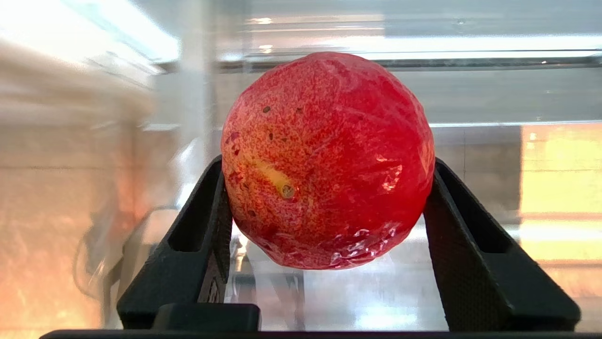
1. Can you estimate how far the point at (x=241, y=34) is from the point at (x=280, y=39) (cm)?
3.6 cm
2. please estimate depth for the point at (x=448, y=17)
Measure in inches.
10.7 in
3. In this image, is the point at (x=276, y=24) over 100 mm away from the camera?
yes
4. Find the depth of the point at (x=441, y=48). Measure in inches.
11.5 in
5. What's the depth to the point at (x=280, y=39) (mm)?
284 mm
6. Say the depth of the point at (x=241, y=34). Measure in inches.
11.2 in
